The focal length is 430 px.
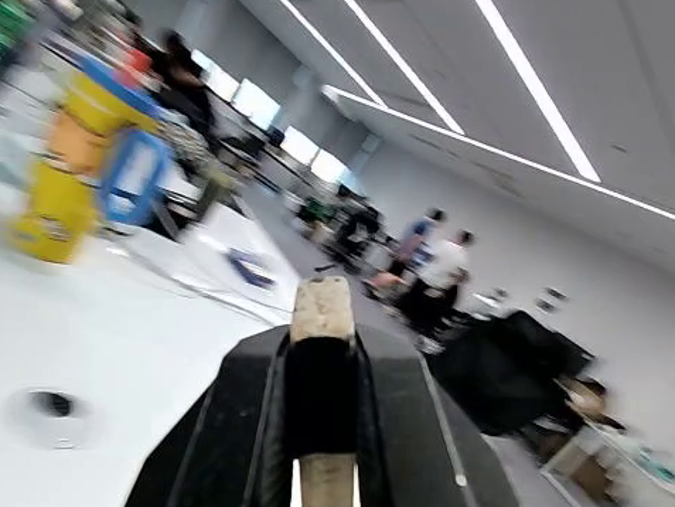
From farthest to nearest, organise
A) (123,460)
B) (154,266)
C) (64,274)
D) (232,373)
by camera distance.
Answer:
(154,266)
(64,274)
(123,460)
(232,373)

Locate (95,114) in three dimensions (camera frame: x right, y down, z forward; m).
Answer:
(-0.237, -0.135, 0.429)

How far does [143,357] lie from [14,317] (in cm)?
11.5

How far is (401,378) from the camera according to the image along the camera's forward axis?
0.070 metres

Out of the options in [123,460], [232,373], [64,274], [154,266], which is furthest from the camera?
[154,266]

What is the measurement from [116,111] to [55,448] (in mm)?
317

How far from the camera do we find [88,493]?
0.256 meters

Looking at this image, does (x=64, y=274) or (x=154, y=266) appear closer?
(x=64, y=274)

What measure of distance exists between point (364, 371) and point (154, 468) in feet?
0.119

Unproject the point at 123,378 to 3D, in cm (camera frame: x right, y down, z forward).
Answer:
(-19.6, 11.5, 37.4)

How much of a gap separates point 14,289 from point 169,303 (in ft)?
0.625

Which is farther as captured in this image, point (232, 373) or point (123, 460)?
point (123, 460)

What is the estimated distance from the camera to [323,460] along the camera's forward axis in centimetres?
8.0

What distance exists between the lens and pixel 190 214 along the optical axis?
30.59 inches

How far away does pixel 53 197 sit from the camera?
1.465 feet

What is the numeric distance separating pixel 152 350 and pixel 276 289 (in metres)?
0.480

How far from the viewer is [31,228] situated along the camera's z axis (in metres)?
0.453

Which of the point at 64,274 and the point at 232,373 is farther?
the point at 64,274

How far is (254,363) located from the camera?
0.076 m

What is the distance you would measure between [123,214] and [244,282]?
39.4 centimetres

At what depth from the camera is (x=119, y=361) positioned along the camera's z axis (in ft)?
1.285

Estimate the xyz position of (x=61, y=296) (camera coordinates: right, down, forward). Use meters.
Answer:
(-0.282, 0.044, 0.424)

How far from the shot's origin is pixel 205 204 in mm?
956
